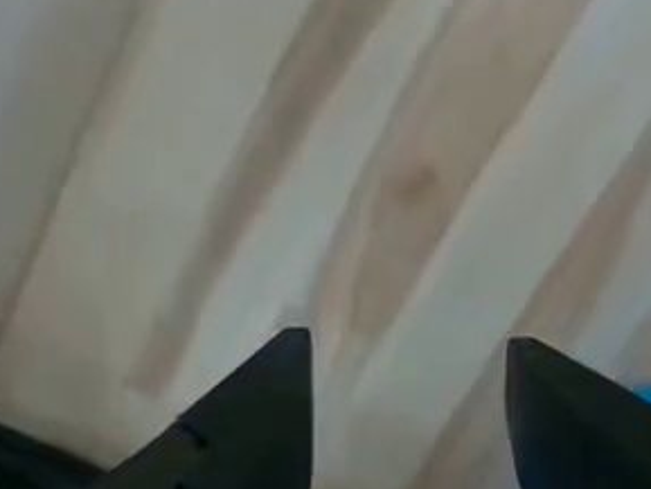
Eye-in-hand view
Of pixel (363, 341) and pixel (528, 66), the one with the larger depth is pixel (363, 341).
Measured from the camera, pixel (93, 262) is 29 centimetres away.
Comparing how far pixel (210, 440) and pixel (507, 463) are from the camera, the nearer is pixel (210, 440).
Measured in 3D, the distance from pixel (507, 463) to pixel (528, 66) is 17 centimetres.
